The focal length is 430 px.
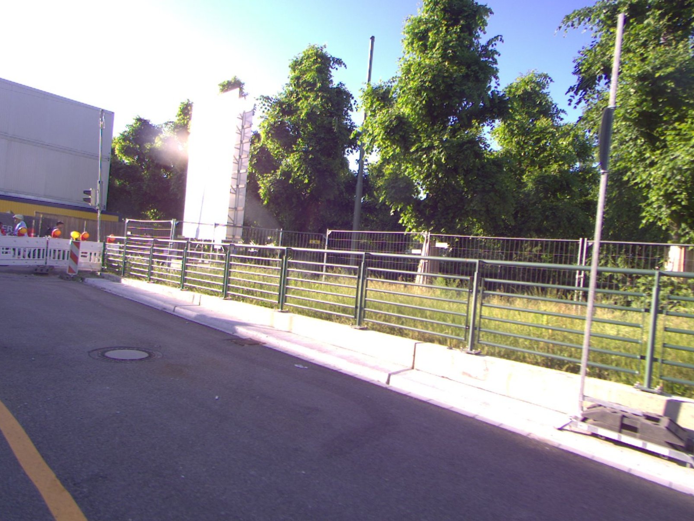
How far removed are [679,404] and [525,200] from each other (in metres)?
16.4

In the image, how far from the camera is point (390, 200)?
1382 cm

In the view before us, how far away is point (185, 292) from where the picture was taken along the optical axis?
10728 mm

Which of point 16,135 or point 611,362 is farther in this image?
point 16,135

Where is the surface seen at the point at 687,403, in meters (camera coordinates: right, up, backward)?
(3.35, -1.35, -4.11)

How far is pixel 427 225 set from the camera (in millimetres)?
14722

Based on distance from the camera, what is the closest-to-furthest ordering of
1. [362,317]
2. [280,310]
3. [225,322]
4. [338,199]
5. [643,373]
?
[643,373], [362,317], [225,322], [280,310], [338,199]

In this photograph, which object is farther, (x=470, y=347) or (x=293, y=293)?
(x=293, y=293)

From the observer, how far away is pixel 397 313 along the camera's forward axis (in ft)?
25.1

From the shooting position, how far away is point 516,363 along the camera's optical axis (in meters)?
5.70

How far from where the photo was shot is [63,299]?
9.79 meters

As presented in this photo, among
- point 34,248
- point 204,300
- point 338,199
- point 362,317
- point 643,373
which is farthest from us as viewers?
point 338,199

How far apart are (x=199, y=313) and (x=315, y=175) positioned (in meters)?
9.50

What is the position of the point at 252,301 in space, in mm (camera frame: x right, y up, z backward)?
(-2192, -924, -9993)

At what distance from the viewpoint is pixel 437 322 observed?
6072 millimetres

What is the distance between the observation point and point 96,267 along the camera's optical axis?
617 inches

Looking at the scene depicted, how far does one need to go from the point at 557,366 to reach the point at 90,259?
16800 millimetres

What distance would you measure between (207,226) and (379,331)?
968cm

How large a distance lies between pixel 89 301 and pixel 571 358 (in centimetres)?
998

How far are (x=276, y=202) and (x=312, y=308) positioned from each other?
401 inches

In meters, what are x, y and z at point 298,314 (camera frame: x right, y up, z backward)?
(-0.98, -1.06, -8.67)

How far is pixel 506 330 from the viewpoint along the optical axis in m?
6.45

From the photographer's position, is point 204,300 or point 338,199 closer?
point 204,300
